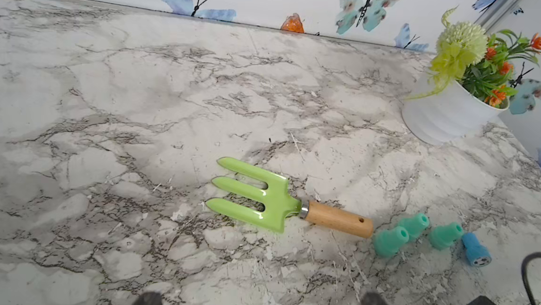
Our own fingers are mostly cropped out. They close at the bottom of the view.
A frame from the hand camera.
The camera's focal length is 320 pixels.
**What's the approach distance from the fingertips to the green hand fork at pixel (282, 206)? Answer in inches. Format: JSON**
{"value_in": 8.6}

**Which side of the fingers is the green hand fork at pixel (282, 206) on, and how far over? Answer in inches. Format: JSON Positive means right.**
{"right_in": 1.1}

